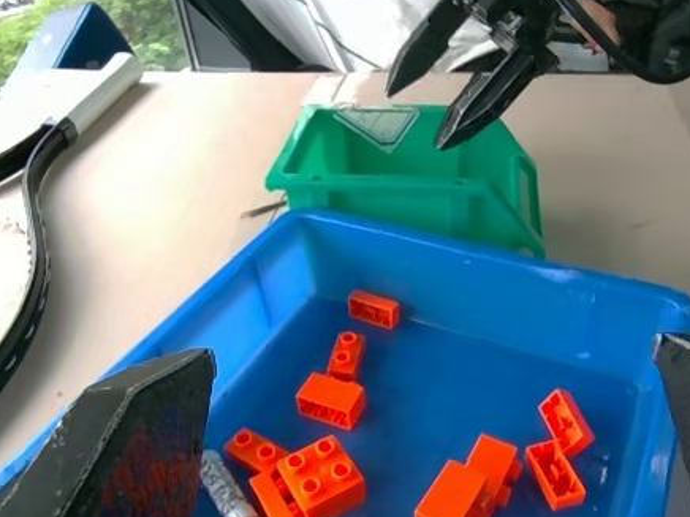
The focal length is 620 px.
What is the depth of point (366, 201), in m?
0.35
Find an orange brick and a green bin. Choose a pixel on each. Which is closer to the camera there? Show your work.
Orange brick: pixel (454, 508), depth: about 23.8 cm
Green bin: pixel (364, 160), depth: about 43.3 cm
Compare the depths: 23.8 < 43.3
Answer: orange brick
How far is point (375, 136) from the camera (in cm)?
42.0
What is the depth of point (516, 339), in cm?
32.8
